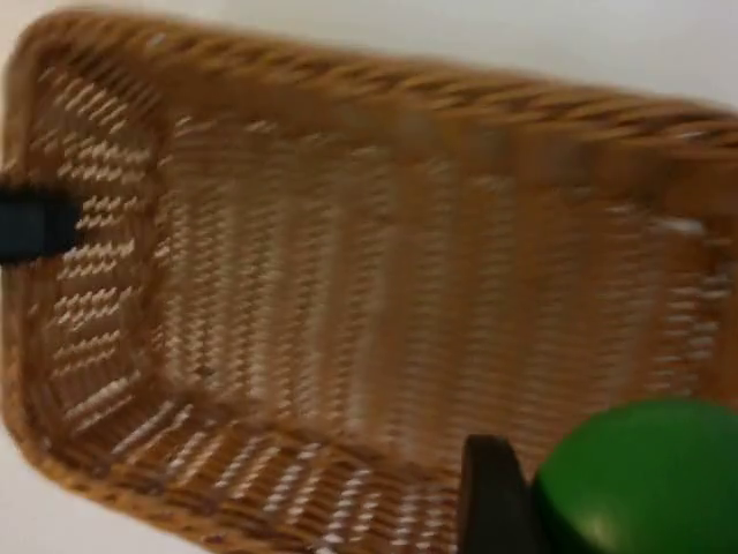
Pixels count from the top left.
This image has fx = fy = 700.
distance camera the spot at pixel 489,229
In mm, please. 349 millimeters
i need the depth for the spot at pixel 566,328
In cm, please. 33.3 centimeters
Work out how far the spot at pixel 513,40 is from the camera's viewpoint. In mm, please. 375 millimeters
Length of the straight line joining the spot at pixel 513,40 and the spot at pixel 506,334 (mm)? 157 millimeters
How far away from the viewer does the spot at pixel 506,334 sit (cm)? 34.4 centimeters
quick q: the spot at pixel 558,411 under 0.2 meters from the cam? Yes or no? no
